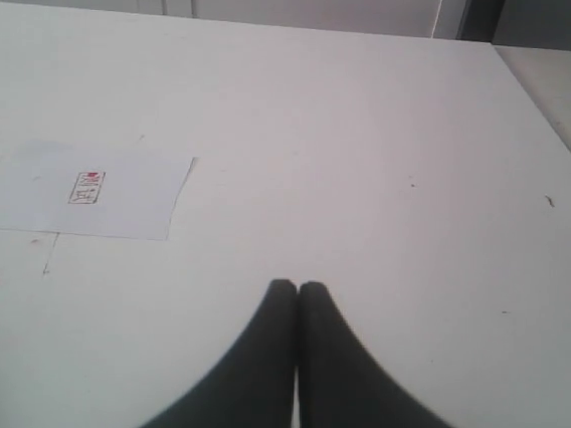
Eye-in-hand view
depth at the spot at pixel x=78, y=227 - 350 mm
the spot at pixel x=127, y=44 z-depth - 569 mm
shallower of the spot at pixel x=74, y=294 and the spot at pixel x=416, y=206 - the spot at pixel x=74, y=294
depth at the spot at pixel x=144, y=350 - 284 mm
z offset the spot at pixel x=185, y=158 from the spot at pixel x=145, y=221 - 57 mm
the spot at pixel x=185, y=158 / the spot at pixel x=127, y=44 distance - 236 mm
